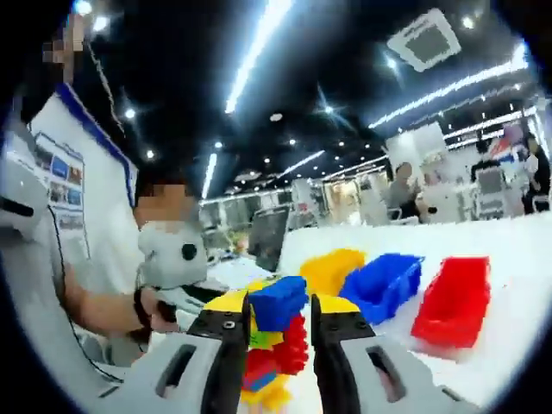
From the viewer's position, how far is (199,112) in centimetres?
237.2

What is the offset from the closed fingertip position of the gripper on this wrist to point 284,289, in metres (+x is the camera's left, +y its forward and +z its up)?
(0.008, 0.004, -0.008)

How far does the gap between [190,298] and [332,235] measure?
108.3 cm

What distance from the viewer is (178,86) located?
1.707 meters

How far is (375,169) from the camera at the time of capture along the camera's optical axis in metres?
4.927

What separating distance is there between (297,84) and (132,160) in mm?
3577

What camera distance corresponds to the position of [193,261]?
0.187 m

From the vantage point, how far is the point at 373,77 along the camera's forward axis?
6.648 feet

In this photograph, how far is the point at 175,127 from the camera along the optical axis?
99.25 inches

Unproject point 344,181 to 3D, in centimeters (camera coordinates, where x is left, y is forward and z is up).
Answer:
(-189.8, 510.6, 78.1)

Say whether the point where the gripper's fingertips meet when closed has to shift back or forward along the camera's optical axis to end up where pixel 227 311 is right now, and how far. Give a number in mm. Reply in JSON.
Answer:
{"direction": "back", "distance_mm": 46}

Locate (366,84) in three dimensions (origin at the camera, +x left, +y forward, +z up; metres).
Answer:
(-1.399, 2.213, 2.019)

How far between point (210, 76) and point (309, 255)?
2328mm

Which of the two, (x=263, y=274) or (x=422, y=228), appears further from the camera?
(x=422, y=228)

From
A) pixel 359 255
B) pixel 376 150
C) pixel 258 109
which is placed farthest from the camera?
pixel 376 150

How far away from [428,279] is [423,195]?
2967 millimetres

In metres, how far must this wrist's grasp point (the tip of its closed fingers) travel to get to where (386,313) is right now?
0.226

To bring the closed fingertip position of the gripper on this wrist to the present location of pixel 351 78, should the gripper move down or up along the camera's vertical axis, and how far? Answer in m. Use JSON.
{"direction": "up", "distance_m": 2.044}

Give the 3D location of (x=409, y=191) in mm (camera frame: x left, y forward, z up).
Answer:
(-1960, 2258, 245)

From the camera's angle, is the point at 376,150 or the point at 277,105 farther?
the point at 376,150

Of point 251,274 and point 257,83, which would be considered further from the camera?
point 257,83

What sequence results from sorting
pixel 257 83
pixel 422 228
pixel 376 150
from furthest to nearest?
pixel 376 150 > pixel 257 83 > pixel 422 228

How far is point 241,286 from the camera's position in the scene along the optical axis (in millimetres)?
524

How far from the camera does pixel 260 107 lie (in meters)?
2.698

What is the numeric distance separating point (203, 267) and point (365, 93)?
3.457 metres

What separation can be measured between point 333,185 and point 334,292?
16.650 ft

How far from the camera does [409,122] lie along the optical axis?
11.368ft
